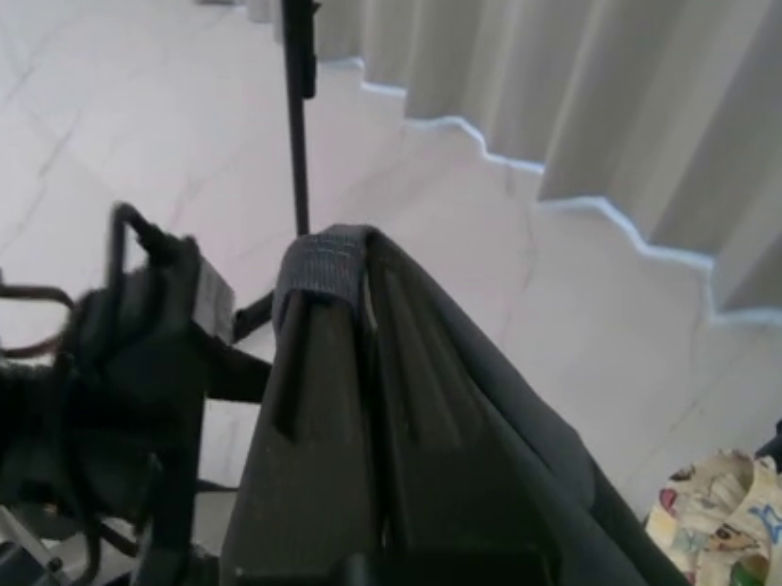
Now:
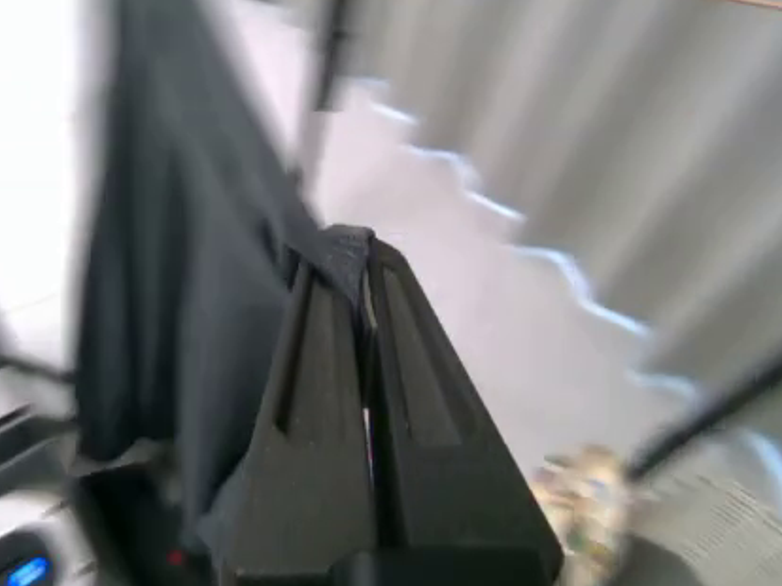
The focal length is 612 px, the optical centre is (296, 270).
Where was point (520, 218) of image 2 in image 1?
[543, 169]
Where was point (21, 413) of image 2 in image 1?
[10, 552]
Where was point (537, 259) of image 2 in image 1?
[578, 211]
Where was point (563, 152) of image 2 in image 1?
[583, 87]
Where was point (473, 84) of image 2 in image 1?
[464, 37]
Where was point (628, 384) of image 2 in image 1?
[713, 328]
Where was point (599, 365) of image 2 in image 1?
[675, 314]
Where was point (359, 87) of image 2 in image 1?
[343, 70]
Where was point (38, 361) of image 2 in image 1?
hidden
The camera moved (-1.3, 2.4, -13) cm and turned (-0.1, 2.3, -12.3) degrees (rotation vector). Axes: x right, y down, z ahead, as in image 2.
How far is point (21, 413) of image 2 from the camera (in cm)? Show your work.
In image 1: (10, 552)
Lens distortion: small
Corrected for the turn = (10, 552) rotated by (0.1, -2.3, 12.3) degrees = (-75, 485)
Parallax in x = -75 - 21 = -96 px
Pixels from centre = -75 - 296 = -371 px
Depth = (focal length · move right - pixels from centre · move ahead) / parallax = (612 · (-1.3) - (-371) · (-13)) / (-96) = (-795.6 - 4823) / (-96) = -5618.6 / (-96) = 58.5 cm
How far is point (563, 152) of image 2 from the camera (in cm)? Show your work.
In image 1: (583, 87)
Lens distortion: small
Corrected for the turn = (583, 87) rotated by (0.1, -2.3, 12.3) degrees = (585, 151)
Parallax in x = 585 - 563 = 22 px
Pixels from centre = 585 - 296 = 289 px
Depth = (focal length · move right - pixels from centre · move ahead) / parallax = (612 · (-1.3) - 289 · (-13)) / 22 = (-795.6 - (-3757)) / 22 = 2961.4 / 22 = 134.6 cm
